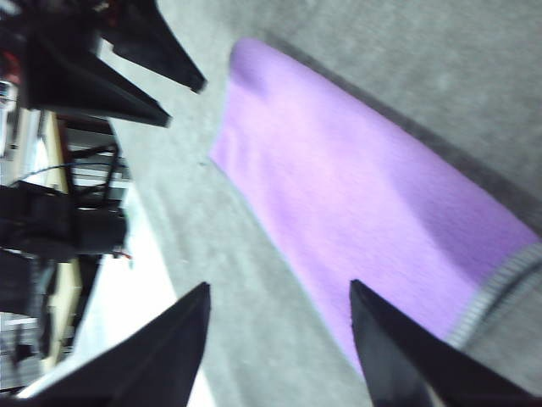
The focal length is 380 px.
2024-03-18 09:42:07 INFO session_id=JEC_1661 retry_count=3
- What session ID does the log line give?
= The session ID is JEC_1661.
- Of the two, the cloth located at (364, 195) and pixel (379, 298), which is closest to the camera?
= pixel (379, 298)
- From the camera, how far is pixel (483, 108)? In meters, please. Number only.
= 0.164
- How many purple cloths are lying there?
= There is one purple cloth.
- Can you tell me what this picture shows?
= A folded purple cloth with a grey band lies on a grey surface, with dark gripper fingers at the bottom, another dark gripper at the upper left, and blurry equipment in the background.
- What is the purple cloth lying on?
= It is lying on a grey, speckled surface.
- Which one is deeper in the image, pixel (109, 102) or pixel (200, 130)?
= pixel (200, 130)
